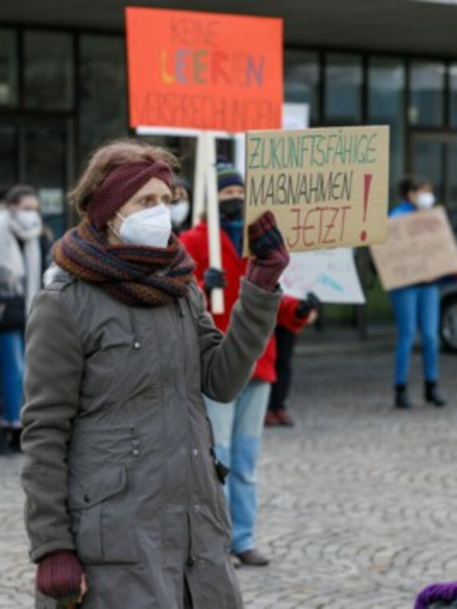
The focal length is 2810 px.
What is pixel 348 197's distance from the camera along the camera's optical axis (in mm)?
7993

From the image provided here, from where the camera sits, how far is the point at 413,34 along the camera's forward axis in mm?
30892

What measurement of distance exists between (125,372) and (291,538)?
7130 millimetres

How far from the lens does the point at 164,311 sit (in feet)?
22.5

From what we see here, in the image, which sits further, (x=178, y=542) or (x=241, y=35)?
(x=241, y=35)

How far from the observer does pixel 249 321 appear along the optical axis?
7.02 meters

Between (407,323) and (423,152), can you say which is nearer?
(407,323)

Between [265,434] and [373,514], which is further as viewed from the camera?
[265,434]

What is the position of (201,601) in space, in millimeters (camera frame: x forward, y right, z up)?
(6788, -65, -718)

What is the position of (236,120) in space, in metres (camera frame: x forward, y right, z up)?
(13.45, 0.04, 0.88)

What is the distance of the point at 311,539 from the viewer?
13.7 metres

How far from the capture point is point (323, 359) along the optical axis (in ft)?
102

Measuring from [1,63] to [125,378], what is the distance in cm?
2175

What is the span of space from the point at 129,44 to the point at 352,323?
68.3 ft

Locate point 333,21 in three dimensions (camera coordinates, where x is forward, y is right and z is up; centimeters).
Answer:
(2910, 109, 292)

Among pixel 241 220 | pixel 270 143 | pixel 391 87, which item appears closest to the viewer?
pixel 270 143

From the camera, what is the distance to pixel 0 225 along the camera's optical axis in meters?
18.0

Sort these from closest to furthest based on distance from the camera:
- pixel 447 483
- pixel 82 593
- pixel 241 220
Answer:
pixel 82 593, pixel 241 220, pixel 447 483

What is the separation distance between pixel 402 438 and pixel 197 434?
13.2 metres

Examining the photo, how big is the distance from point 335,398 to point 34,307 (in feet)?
58.1

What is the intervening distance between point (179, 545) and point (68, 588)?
395mm

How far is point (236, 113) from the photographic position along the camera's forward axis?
531 inches

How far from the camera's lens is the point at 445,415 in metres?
22.4
